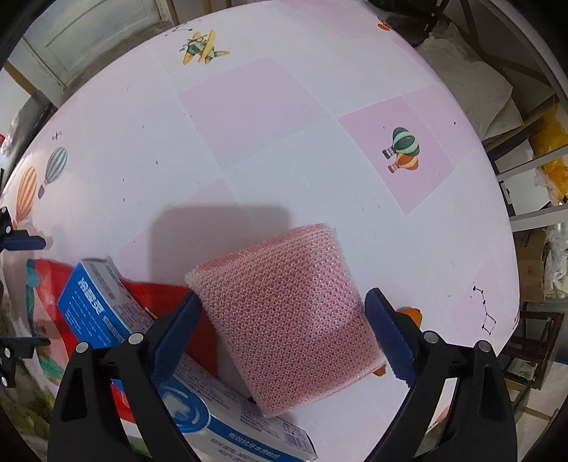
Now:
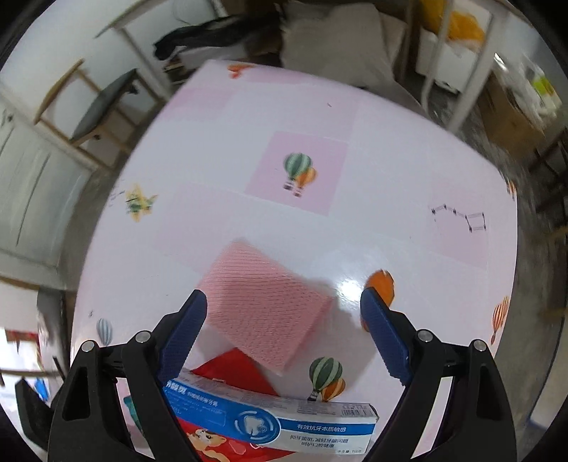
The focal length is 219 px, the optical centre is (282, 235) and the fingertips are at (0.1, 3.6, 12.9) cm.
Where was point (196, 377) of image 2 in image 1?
[125, 295]
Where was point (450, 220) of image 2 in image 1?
[477, 306]
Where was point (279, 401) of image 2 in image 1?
[220, 390]
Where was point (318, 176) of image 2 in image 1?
[417, 170]
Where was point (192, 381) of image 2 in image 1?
[118, 301]
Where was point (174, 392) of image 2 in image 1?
[85, 301]
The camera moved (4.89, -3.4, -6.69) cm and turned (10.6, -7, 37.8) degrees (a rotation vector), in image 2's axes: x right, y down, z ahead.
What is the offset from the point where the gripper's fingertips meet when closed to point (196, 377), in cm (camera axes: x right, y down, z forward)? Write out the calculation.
Same point in image 1: (125, 295)
Lens distortion: too large to triangulate
Depth ≈ 17.6 cm
Right of the camera ≈ -8.7 cm
Down from the camera ≈ 14.5 cm
From the fingertips = (right, down, depth) - fingertips = (-8.7, 14.5, 17.6) - (0.1, 3.6, 12.9) = (-8.8, 10.9, 4.7) cm
Between the fingers? no
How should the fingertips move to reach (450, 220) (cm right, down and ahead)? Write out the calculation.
Same point in image 1: (477, 306)
Lens distortion: too large to triangulate
Depth ≈ 18.8 cm
Right of the camera ≈ 18.6 cm
Down from the camera ≈ -1.6 cm
From the fingertips = (right, down, depth) - fingertips = (18.6, -1.6, 18.8) - (0.1, 3.6, 12.9) = (18.5, -5.2, 5.9) cm
Between the fingers? no
